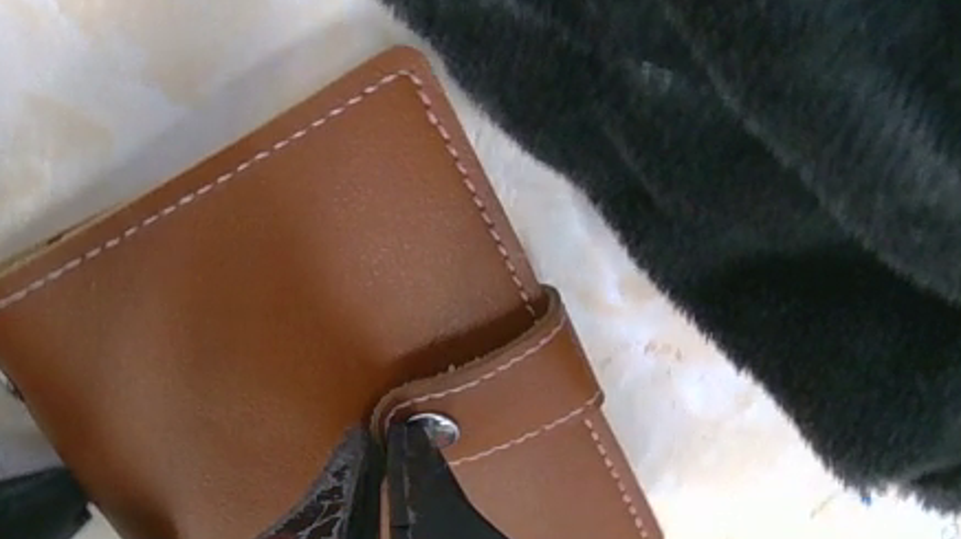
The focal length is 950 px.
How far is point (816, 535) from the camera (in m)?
0.20
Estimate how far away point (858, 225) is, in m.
0.11
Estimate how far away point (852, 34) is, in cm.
9.7
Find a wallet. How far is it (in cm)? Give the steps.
Position in the image: (300, 302)
Endpoints: (119, 529), (552, 291)
Size in pixels = sqrt((552 - 119)^2 + (529 - 291)^2) = 494 px
Actual size: about 7.8 cm
Distance from the camera = focal length * actual size / size in pixels = 950 * 7.8 / 494 = 15.0 cm
